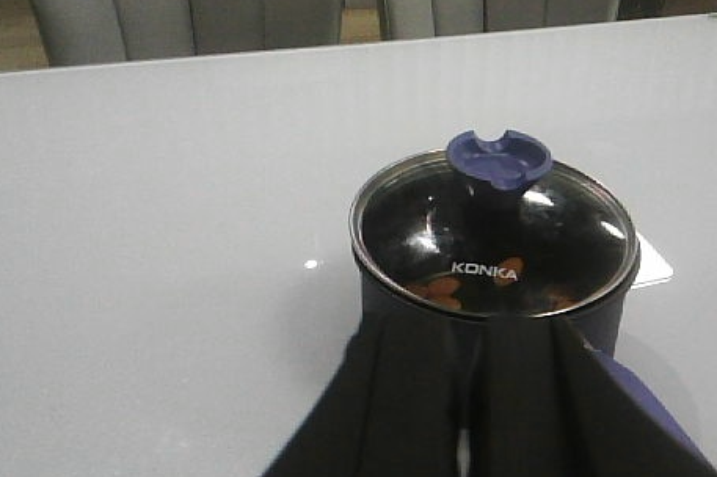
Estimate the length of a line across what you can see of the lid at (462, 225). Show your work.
True size: about 16.8 cm
Endpoints: (352, 230), (628, 218)
Size in pixels = sqrt((628 - 352)^2 + (230 - 218)^2) = 276 px
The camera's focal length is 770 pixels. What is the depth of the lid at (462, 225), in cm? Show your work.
Depth = focal length * true size / size in pixels = 770 * 16.8 / 276 = 46.9 cm
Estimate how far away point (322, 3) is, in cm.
133.1
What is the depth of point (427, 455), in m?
0.08
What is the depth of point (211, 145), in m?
0.73
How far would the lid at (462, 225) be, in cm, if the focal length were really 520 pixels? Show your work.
Depth = focal length * true size / size in pixels = 520 * 16.8 / 276 = 31.7 cm
